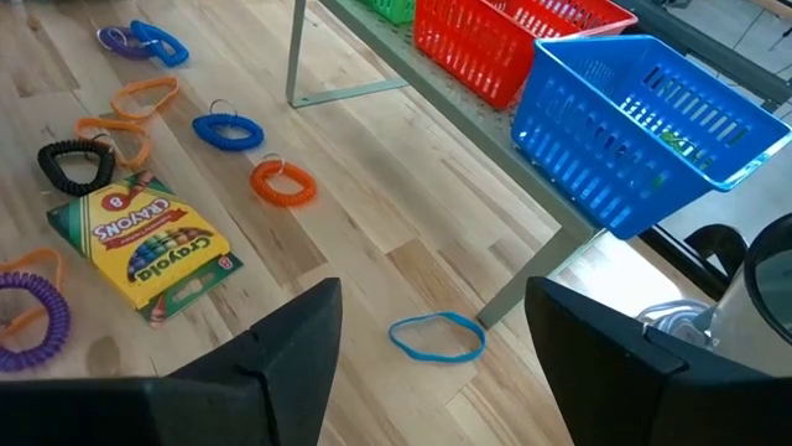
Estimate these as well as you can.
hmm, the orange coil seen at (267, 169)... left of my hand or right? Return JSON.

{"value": "left"}

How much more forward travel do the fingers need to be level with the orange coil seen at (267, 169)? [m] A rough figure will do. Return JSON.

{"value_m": 0.26}

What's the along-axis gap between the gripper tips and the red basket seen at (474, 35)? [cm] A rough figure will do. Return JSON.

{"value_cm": 18}

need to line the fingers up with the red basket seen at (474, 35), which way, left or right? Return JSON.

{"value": "right"}

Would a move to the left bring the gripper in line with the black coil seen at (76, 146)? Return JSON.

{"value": true}

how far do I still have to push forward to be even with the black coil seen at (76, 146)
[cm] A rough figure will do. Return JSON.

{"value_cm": 22}

